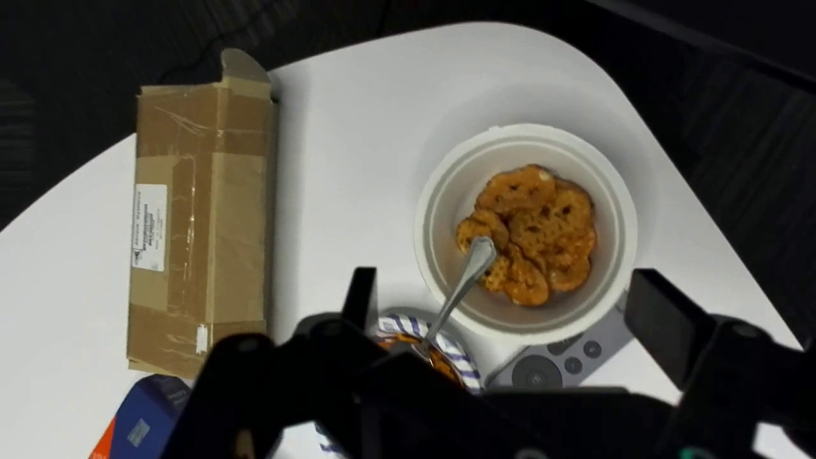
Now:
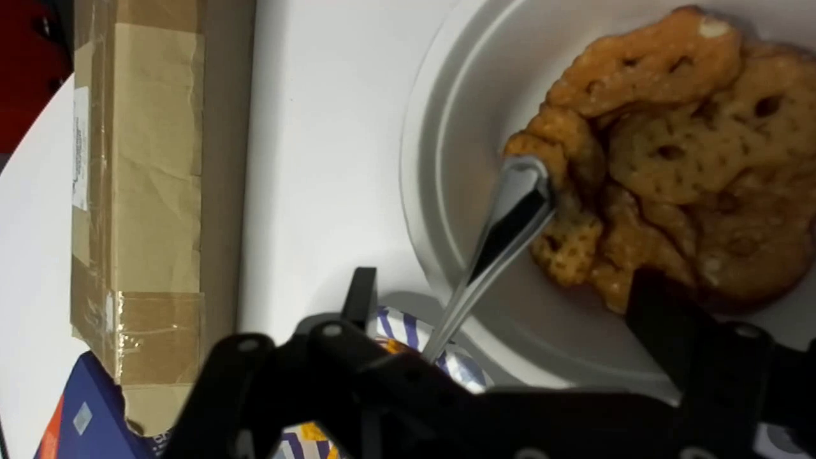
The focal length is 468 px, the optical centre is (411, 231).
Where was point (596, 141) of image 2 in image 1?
[503, 224]
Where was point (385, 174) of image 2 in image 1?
[380, 237]
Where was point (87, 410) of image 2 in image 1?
[144, 424]
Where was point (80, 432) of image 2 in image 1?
[135, 444]
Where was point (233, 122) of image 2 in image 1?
[271, 206]
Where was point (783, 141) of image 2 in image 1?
[573, 224]
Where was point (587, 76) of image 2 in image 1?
[495, 193]
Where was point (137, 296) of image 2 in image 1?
[224, 325]
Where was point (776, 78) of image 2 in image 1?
[569, 199]
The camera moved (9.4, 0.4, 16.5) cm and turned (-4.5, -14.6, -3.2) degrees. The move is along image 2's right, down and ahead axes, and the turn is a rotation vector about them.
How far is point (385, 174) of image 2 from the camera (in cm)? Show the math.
Match in image 1: (380, 237)
Lens distortion: small
With the camera's turn undone = (380, 237) rotated by (4.5, 14.6, 3.2) degrees = (501, 201)
Shift in x = 501 - 385 = 116 px
Pixels from centre = 501 - 411 = 90 px
Depth = (focal length * move right - pixels from centre * move ahead) / shift = (468 * 9.4 - 90 * 16.5) / 116 = (4399.2 - 1485) / 116 = 2914.2 / 116 = 25.1 cm
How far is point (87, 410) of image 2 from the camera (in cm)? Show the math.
Match in image 1: (144, 424)
Lens distortion: small
With the camera's turn undone = (144, 424) rotated by (4.5, 14.6, 3.2) degrees = (281, 355)
Shift in x = 281 - 87 = 194 px
Pixels from centre = 281 - 411 = -130 px
Depth = (focal length * move right - pixels from centre * move ahead) / shift = (468 * 9.4 - (-130) * 16.5) / 194 = (4399.2 - (-2145)) / 194 = 6544.2 / 194 = 33.7 cm
